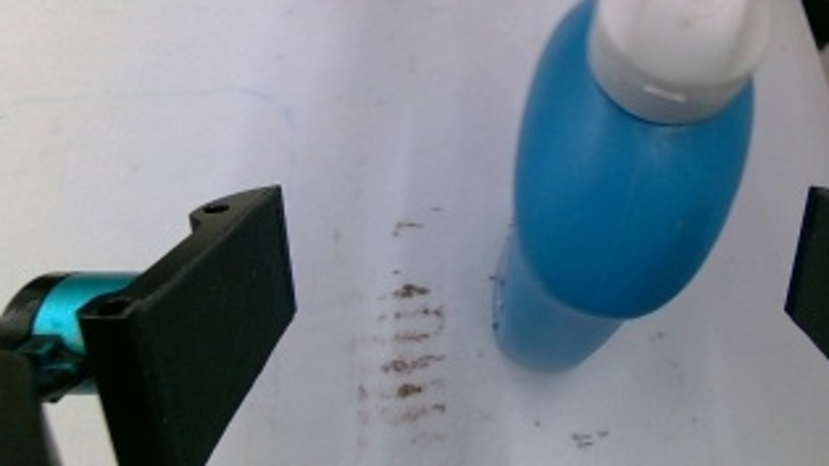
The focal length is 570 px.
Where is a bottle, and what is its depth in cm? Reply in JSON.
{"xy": [638, 111], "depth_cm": 11.0}
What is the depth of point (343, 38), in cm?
33.0
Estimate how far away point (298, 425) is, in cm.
25.3
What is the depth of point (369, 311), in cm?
27.3
